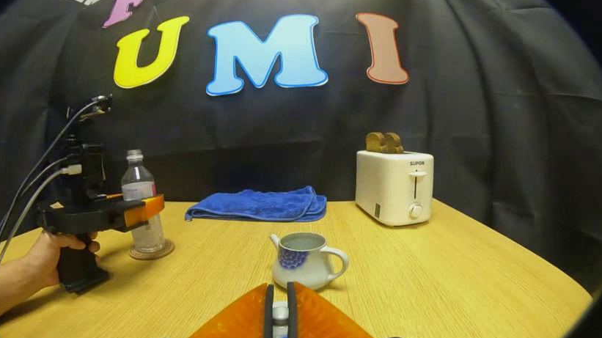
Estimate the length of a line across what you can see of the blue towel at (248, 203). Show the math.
Physical size ≈ 33.5 cm
Edge pixels: (198, 203), (326, 203)
Size in the image = 326 - 198 = 128 px
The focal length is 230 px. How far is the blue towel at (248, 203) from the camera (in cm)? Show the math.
Depth = focal length * physical size / size in the image = 230 * 33.5 / 128 = 60.2 cm
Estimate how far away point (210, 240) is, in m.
0.43
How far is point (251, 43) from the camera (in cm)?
58.0
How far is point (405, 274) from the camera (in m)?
0.27
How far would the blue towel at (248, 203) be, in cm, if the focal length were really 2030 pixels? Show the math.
Depth = focal length * physical size / size in the image = 2030 * 33.5 / 128 = 531.3 cm
